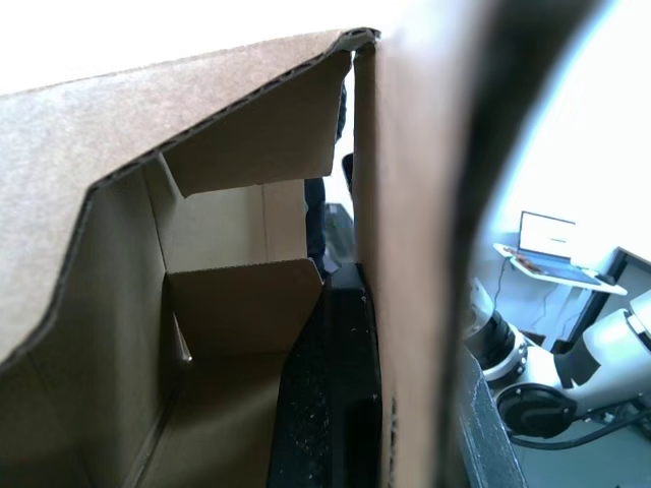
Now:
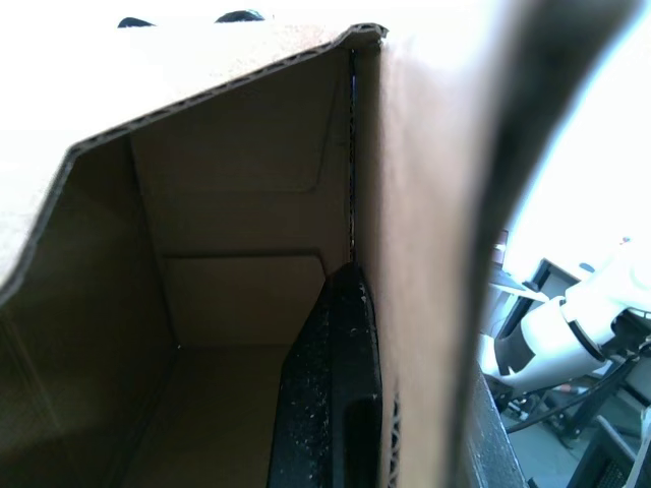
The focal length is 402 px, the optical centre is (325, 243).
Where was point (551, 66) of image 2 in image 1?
on the gripper
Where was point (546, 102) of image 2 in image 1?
on the gripper
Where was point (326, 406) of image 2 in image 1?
on the gripper
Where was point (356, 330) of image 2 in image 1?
on the gripper
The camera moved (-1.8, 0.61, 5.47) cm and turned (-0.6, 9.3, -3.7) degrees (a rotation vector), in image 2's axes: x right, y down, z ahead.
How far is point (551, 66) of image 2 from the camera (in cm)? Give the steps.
In image 1: it moves with the camera, so can't triangulate
Depth ≈ 4.2 cm
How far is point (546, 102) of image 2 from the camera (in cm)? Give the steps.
In image 1: it moves with the camera, so can't triangulate
Depth ≈ 4.0 cm
